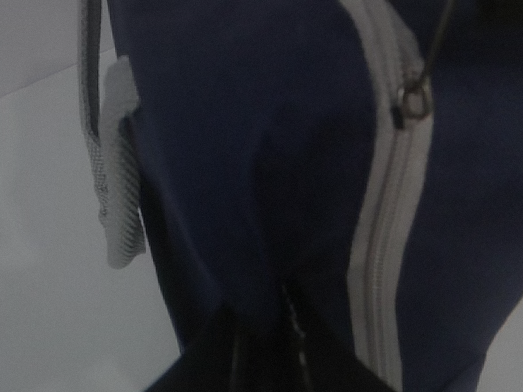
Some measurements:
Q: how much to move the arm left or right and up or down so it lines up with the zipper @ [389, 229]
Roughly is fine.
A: 29 mm right, then 29 mm up.
